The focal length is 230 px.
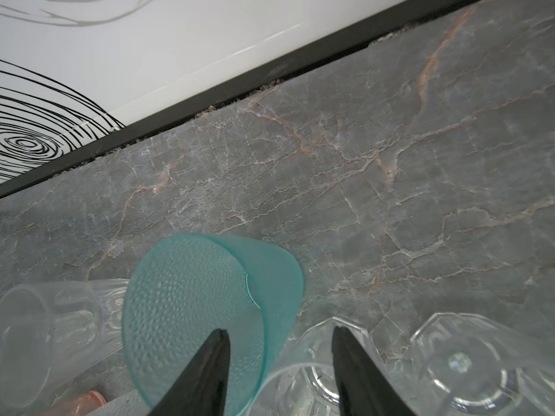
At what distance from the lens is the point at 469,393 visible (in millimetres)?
159

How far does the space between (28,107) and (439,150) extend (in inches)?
17.07

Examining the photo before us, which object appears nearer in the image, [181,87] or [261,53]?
[261,53]

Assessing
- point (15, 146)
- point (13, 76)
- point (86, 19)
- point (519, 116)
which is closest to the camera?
point (519, 116)

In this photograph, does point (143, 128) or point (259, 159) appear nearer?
point (259, 159)

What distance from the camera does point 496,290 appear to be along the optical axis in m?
0.159

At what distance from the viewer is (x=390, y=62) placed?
0.641ft

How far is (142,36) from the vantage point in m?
0.213

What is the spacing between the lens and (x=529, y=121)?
16.2 cm

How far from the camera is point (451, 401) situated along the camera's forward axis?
162 millimetres

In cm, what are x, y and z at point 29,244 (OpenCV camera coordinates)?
(-35.5, 4.9, 33.6)

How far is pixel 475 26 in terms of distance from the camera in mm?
178

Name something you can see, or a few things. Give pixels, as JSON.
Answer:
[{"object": "teal glass", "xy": [199, 299]}]

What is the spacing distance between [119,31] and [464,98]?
292mm

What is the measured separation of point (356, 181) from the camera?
0.196m

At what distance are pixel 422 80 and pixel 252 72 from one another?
0.551 ft

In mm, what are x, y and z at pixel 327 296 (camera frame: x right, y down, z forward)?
(42, 70, 195)

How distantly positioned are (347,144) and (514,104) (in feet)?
0.383
